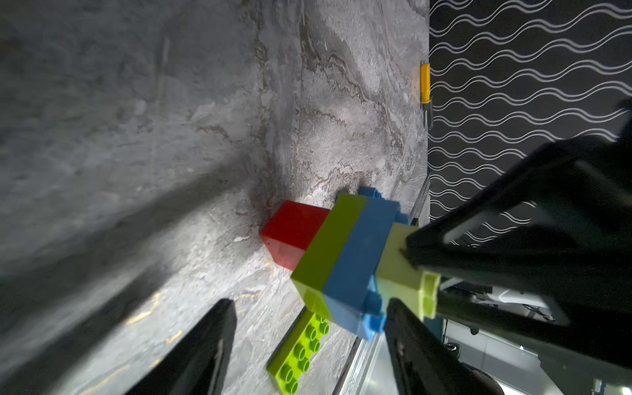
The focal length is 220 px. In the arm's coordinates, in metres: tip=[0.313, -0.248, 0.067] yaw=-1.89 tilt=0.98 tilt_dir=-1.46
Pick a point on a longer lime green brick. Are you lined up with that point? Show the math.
Longer lime green brick: pixel (411, 284)
Where the gripper would land if lowered vertically: (230, 271)
Error right in the picture ≈ 0.027 m
Error up in the picture ≈ 0.010 m (measured parallel to the ground, though from here the point appears below the landing spot)
Picture right, in the arm's axes = (cos(yaw), sin(yaw)) = (cos(-1.89), sin(-1.89)) = (-0.314, -0.949)
Picture up, in the arm's axes = (-sin(yaw), cos(yaw)) = (0.949, -0.314)
Move = error right × picture right + error up × picture up = 0.027 × (-0.314, -0.949) + 0.010 × (0.949, -0.314) = (0.001, -0.029) m
Target = tip + move = (0.313, -0.248) + (0.001, -0.029) = (0.314, -0.277) m
Length of the move = √(0.001² + (-0.029)²) = 0.029 m
Lined up (within 0.02 m)? 0.029 ≥ 0.02, so no
